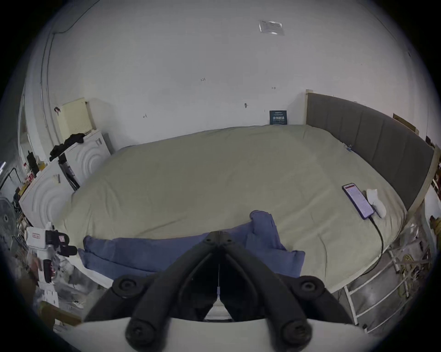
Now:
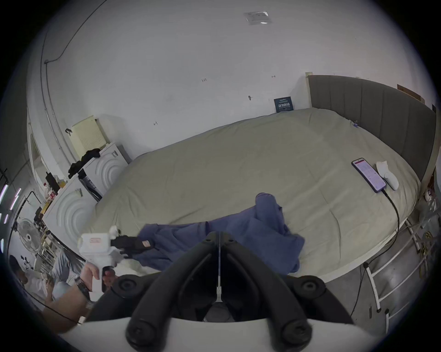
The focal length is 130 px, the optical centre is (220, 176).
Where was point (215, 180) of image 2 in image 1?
[201, 188]
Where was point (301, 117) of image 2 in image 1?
[295, 133]
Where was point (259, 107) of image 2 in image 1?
[253, 116]
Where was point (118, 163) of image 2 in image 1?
[101, 153]
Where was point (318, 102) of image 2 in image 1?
[313, 120]
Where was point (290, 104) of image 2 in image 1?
[285, 118]
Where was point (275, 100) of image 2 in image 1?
[271, 112]
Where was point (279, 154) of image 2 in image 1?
[271, 169]
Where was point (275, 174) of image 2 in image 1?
[266, 190]
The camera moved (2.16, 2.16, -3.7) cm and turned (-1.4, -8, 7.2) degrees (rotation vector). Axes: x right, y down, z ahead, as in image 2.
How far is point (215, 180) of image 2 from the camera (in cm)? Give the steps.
Match in image 1: (201, 188)
Lens distortion: small
Without the rotation = (201, 188) rotated by (1.4, 8, -7.2) degrees = (221, 186)
Shift in x = 221 - 215 = 6 px, too small to triangulate
Depth: about 52.3 cm
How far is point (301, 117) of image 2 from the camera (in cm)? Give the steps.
Match in image 1: (295, 133)
Lens distortion: too large to triangulate
Depth: about 75.4 cm
